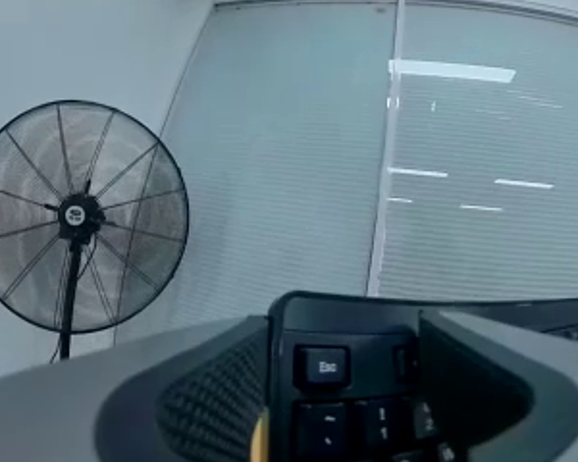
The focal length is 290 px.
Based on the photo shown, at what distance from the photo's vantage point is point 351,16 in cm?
101.8

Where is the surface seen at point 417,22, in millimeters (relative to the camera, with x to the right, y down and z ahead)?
(508, -859, 926)

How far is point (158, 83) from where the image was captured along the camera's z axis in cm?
126.9

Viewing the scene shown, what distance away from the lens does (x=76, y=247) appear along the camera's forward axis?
851 millimetres

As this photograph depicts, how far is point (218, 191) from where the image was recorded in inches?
45.17

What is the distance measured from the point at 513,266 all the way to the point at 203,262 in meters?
1.116

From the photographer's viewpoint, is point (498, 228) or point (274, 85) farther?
point (274, 85)

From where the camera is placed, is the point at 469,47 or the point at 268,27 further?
the point at 268,27

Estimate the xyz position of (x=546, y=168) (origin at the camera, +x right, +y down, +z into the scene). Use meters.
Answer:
(0.890, -0.190, 0.758)

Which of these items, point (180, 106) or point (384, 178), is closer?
point (384, 178)

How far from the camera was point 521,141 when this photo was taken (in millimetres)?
792

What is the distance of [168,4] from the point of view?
1188 millimetres

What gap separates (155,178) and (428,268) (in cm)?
93.2

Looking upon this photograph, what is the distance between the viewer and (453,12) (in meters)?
0.873

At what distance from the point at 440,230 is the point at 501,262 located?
239mm

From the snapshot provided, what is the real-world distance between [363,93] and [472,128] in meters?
0.434

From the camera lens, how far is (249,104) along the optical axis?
1.134 metres
